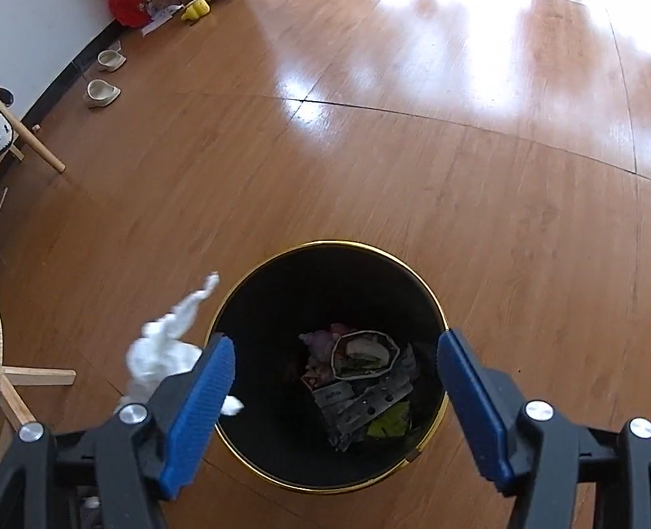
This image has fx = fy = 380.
Find the depth of point 559,251. (Unit: centimeters) Digits only.
55.9

Given point 508,366 and point 328,7, return the one closer to the camera.
point 508,366

farther from camera: point 401,3 than point 168,205?
Yes.

hey which is further back, point 249,235 or point 32,211
point 32,211

